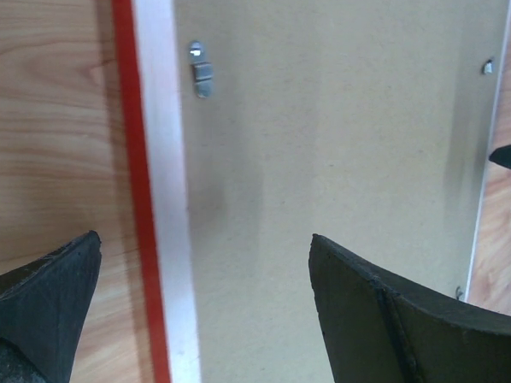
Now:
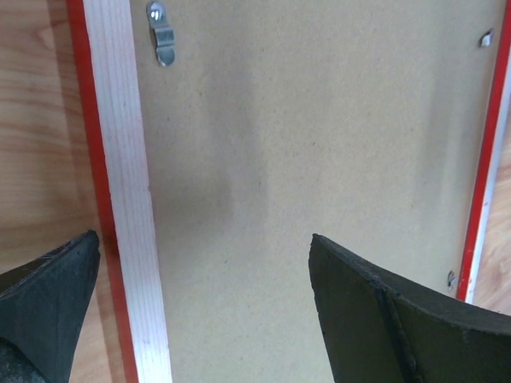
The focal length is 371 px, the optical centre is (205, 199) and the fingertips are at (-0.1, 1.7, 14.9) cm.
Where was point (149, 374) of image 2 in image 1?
out of view
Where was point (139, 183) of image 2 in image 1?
[179, 204]
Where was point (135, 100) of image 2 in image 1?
[177, 130]
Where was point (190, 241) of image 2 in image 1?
[217, 258]
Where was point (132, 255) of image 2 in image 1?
[169, 271]
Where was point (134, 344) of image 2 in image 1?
[169, 356]
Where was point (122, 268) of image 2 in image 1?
[160, 283]
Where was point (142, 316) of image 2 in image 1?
[177, 328]
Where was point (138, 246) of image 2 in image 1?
[175, 263]
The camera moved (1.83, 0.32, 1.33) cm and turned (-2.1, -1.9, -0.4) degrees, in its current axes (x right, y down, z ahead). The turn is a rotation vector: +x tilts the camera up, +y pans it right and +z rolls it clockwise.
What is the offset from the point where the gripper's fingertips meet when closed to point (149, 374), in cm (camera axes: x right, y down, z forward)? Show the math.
In image 1: out of view, so can't triangulate
Depth ≈ 16.5 cm
Right of the camera = (x − centre x) × depth ÷ focal length = (149 − 205) × 16.5 ÷ 371 = -2.5 cm
Down from the camera = (y − centre y) × depth ÷ focal length = (374 − 199) × 16.5 ÷ 371 = 7.8 cm
From the fingertips = (right, down, depth) − fingertips = (-2.5, 7.8, 16.5) − (-0.1, 1.7, 14.9) = (-2.4, 6.1, 1.6) cm
Between the fingers? no
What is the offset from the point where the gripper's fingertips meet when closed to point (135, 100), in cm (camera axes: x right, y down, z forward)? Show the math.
In image 1: (177, 130)
Lens distortion: small
Corrected for the turn = (177, 130) rotated by (2.1, 1.9, 0.4) degrees = (190, 116)
Parallax in x = 190 − 135 = 55 px
Pixels from centre = 190 − 205 = -15 px
Depth = (focal length × move right − pixels from centre × move ahead) ÷ parallax = (371 × 1.83 − (-15) × 1.33) ÷ 55 = (678.93 − (-19.95)) ÷ 55 = 698.88 ÷ 55 = 12.7 cm
Right of the camera = (x − centre x) × depth ÷ focal length = (135 − 205) × 12.7 ÷ 371 = -2.4 cm
Down from the camera = (y − centre y) × depth ÷ focal length = (100 − 199) × 12.7 ÷ 371 = -3.4 cm
From the fingertips = (right, down, depth) − fingertips = (-2.4, -3.4, 12.7) − (-0.1, 1.7, 14.9) = (-2.3, -5.1, -2.2) cm
Between the fingers? no
